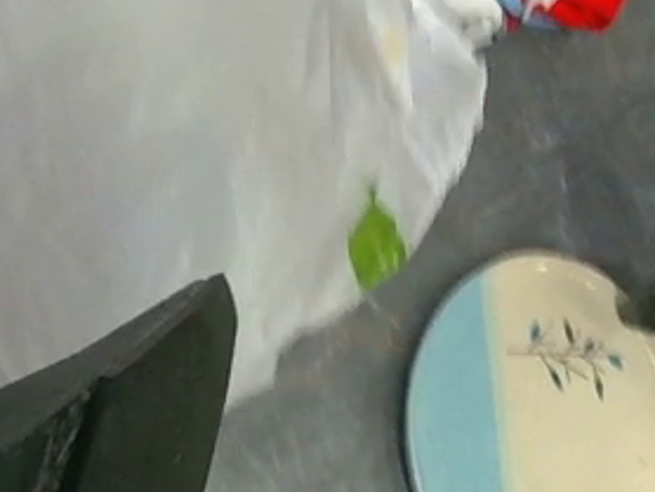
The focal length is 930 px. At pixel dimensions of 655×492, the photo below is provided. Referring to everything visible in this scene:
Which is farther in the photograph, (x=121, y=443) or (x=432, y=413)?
(x=432, y=413)

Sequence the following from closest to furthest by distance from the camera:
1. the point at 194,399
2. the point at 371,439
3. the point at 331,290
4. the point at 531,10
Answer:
1. the point at 194,399
2. the point at 331,290
3. the point at 371,439
4. the point at 531,10

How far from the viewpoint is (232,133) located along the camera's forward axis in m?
0.29

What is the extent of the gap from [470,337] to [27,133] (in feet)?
0.96

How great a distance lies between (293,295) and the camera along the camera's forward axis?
31.6 cm

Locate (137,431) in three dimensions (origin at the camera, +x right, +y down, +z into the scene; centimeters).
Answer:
(-2.1, 2.1, 11.1)

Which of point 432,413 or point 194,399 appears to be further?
point 432,413

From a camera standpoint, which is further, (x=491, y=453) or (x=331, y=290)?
(x=491, y=453)

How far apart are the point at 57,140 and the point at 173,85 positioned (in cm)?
4.7

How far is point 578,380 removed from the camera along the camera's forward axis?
55.3cm

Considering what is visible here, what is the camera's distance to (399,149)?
256 mm

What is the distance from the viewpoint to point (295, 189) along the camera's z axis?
0.29 metres

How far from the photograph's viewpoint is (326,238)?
29.8cm

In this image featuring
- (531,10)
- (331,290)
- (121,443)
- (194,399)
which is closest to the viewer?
(121,443)

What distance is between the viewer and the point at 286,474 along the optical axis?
470 mm

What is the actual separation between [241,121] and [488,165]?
0.31 meters

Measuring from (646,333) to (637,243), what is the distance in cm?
6.7

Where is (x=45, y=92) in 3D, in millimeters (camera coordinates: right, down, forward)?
(-87, -49, 301)

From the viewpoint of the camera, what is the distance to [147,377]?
0.11 metres

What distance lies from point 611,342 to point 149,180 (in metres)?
0.37

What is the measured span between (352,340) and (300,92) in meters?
0.25

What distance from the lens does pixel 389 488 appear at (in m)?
0.49

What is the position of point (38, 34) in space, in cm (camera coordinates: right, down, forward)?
(-8.6, -6.4, 28.9)
